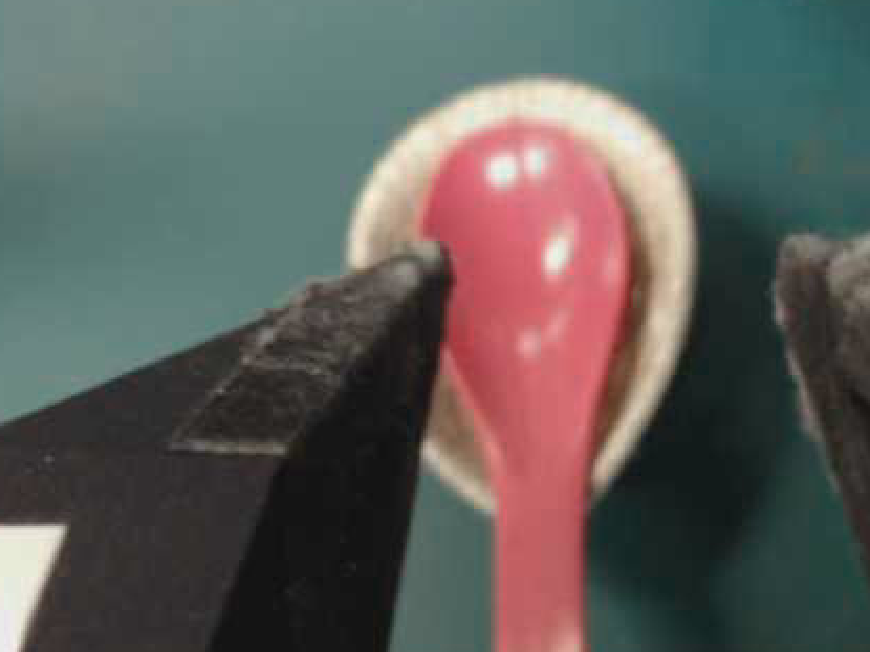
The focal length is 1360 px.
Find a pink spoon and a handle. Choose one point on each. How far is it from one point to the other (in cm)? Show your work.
Pink spoon: at (525, 212), depth ~ 25.6 cm
Handle: at (537, 502), depth ~ 20.7 cm
Offset across the image ~ 4.5 cm
Depth offset = 25.6 - 20.7 = 4.9 cm
Distance = sqrt(offset across the image**2 + depth offset**2) = sqrt(4.5**2 + 4.9**2) = 6.7 cm
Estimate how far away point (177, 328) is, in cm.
28.3
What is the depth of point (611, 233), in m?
0.25
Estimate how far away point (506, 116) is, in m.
0.26
